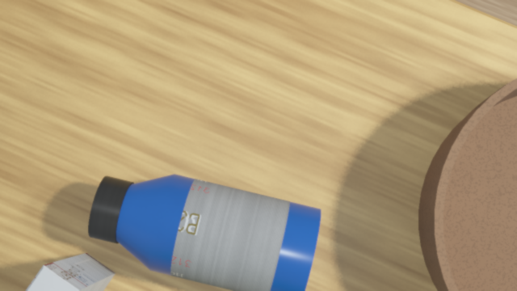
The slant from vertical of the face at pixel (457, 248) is 90 deg.
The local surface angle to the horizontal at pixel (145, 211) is 29 deg.
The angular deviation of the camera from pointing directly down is 5 deg.
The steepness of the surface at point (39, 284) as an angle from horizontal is 1 deg.
